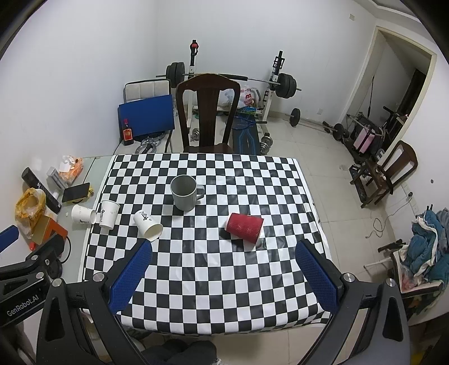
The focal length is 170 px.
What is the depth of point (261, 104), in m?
1.933
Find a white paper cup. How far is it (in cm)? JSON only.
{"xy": [150, 230], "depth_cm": 45.2}
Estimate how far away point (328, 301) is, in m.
0.063
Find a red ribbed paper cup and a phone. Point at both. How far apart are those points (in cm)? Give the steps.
Red ribbed paper cup: at (247, 227), depth ≈ 44.4 cm
Phone: at (75, 193), depth ≈ 48.5 cm
Gap in the image plane ≈ 63.6 cm
Depth gap = 48.5 − 44.4 = 4.1 cm
Total distance = √(gap in the image plane² + depth gap²) = √(63.6² + 4.1²) = 63.7 cm
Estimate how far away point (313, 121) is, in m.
2.231
